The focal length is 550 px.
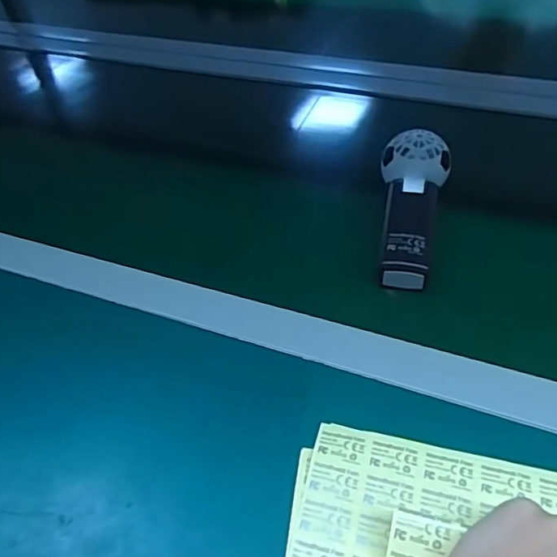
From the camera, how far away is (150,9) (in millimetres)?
1257

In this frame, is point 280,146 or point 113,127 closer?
point 113,127

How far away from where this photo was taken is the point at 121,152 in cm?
175.5

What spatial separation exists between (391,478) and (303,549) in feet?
0.227

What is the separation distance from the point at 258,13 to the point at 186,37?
0.176 metres

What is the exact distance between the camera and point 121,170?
1.772m

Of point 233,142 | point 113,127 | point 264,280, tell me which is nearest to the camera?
point 113,127

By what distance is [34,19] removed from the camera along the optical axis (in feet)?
4.319

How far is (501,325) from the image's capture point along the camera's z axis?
46.0 cm

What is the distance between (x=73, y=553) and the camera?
0.331 metres

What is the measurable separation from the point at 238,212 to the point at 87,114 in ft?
2.395

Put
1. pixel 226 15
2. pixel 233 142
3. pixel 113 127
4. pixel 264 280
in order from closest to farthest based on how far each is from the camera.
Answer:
pixel 226 15, pixel 113 127, pixel 233 142, pixel 264 280

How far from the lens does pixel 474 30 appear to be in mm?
1383

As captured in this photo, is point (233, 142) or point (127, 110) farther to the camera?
point (233, 142)

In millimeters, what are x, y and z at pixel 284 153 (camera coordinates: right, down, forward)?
(24, -493, 2161)

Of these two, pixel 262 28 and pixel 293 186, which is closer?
pixel 262 28

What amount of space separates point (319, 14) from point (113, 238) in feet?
3.449

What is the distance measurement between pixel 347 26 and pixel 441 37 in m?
0.265

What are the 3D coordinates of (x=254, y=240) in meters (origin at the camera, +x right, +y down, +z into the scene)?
(-0.096, -0.155, 2.200)

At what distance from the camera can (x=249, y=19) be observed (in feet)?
4.002

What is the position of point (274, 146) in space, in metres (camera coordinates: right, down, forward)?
(-0.017, -0.515, 2.130)

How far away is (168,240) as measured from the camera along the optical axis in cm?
202.7

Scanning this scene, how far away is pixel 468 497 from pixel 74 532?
24.3cm
